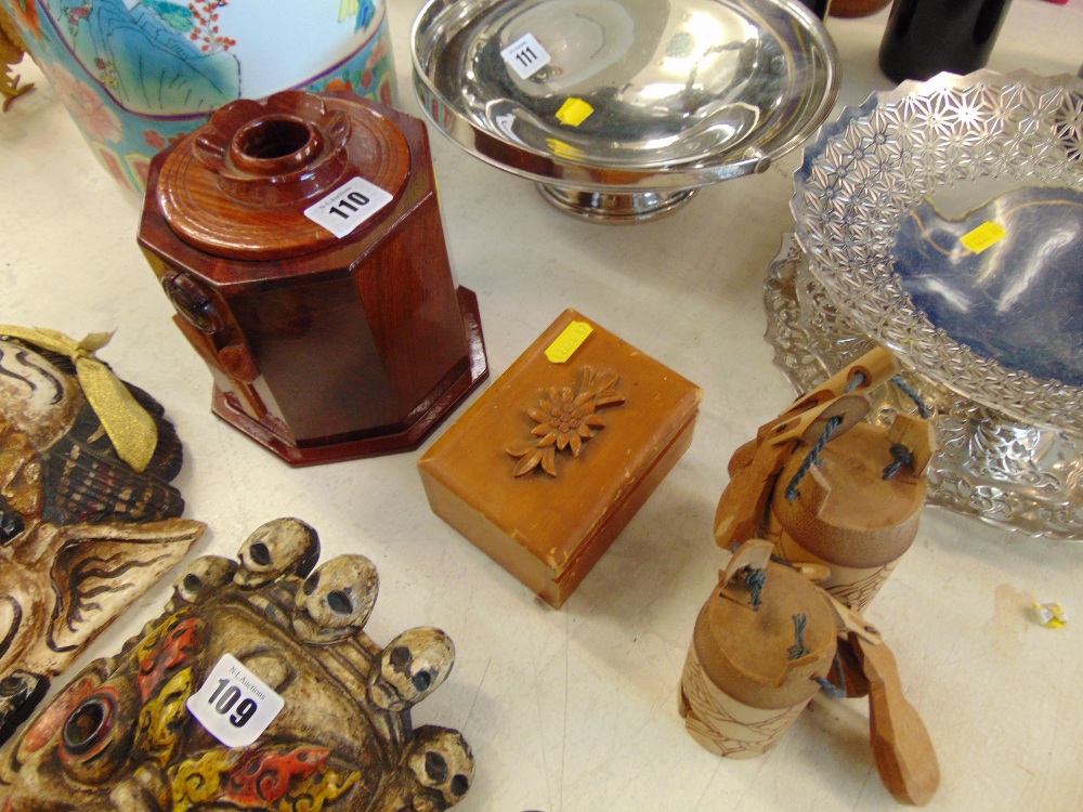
Prompt: How broad is the wooden tea caddy?
Response: 17.1 cm

Prompt: Not the length, the width: how wide is the number 109 sticker seen at <234, 704>?
Response: 3.0 cm

Prompt: From end to end, how long is the dark wood caddy lid seen at <275, 173>?
Response: 11.0 cm

Prompt: I need the actual distance from the number 109 sticker seen at <234, 704> to the dark wood caddy lid seen at <275, 173>, not the on-screen one.
Response: 21.8 cm

